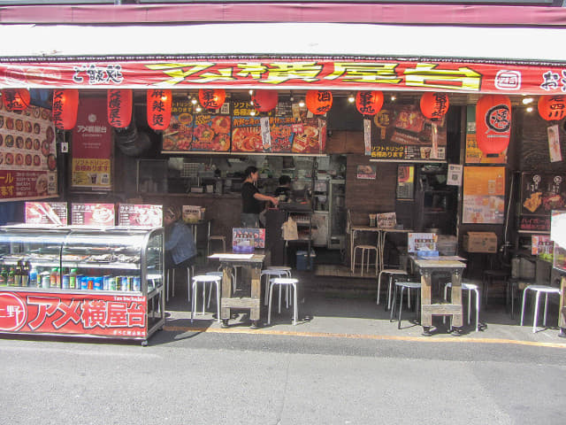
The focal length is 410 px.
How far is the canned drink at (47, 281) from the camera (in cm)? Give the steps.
Edges: (47, 271), (45, 288)
Real size ≈ 23.5 cm
Apparent size = sqrt((47 - 45)^2 + (288 - 271)^2) = 17 px
Depth = focal length * real size / apparent size = 410 * 23.5 / 17 = 566.8 cm
